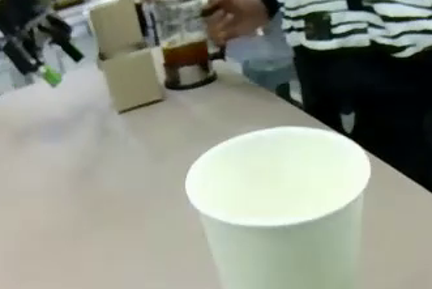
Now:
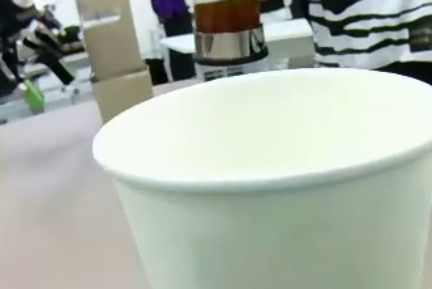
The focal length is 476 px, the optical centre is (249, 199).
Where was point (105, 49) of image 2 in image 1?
[109, 27]
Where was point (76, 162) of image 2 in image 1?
[88, 132]
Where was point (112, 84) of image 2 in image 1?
[119, 62]
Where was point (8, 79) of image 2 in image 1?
[30, 63]
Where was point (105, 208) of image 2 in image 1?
[127, 175]
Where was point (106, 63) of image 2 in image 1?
[110, 39]
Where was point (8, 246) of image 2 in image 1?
[50, 212]
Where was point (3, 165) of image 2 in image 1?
[21, 136]
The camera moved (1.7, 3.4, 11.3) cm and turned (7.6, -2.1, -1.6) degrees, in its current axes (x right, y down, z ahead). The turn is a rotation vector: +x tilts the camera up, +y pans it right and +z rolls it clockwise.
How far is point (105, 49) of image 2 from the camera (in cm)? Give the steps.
Match in image 1: (109, 27)
Lens distortion: too large to triangulate
Depth by eye ≈ 71.2 cm
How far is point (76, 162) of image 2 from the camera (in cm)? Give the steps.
Match in image 1: (88, 132)
Lens distortion: too large to triangulate
Depth by eye ≈ 62.8 cm
